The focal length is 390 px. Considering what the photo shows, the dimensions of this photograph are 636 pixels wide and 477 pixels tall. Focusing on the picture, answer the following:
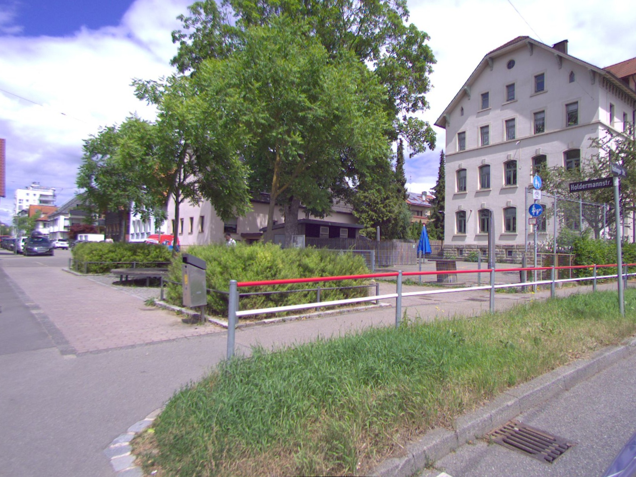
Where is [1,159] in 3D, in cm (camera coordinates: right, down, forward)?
(-2661, -635, 3428)

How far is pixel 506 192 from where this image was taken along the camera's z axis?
106 ft

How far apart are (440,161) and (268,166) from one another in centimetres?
3341

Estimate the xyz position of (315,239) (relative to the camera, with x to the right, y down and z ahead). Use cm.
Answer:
(-15, 5, 2541)

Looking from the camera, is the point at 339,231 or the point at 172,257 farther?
the point at 339,231

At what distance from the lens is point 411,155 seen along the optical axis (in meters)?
20.9

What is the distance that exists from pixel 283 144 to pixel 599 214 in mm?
18189

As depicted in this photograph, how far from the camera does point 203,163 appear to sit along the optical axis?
1340 cm

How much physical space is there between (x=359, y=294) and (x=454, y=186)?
30.7m

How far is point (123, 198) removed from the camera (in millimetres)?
16595

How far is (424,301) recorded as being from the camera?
32.0 feet

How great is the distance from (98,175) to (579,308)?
54.7 feet

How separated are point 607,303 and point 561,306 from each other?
77 centimetres

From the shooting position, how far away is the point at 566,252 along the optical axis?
14.8 metres

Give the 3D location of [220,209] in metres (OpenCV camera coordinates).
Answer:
(-3.46, -1.00, 14.18)

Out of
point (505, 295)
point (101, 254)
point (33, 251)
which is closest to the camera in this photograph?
point (505, 295)

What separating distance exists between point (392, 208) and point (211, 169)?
2668 centimetres

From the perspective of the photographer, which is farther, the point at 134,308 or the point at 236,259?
the point at 134,308

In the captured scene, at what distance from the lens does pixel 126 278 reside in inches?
541

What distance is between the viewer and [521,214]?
3100 centimetres

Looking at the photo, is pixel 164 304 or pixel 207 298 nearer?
pixel 207 298

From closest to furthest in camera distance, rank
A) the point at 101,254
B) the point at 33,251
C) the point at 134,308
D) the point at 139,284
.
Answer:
1. the point at 134,308
2. the point at 139,284
3. the point at 101,254
4. the point at 33,251

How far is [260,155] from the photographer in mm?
9000
